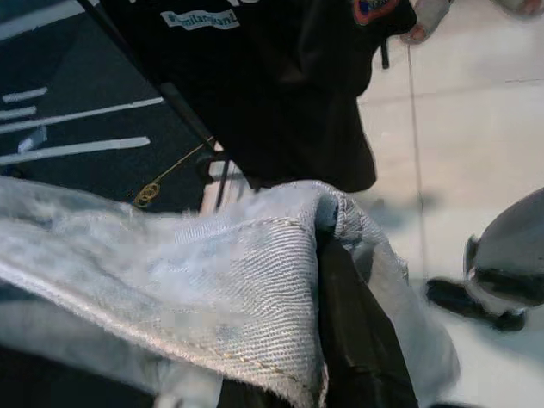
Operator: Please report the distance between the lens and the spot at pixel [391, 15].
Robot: 41.4 cm.
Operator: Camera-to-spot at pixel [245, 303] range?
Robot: 7.1 cm.
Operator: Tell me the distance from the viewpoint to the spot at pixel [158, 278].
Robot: 10.5 cm.
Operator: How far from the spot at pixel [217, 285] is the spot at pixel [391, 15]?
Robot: 44.1 cm.
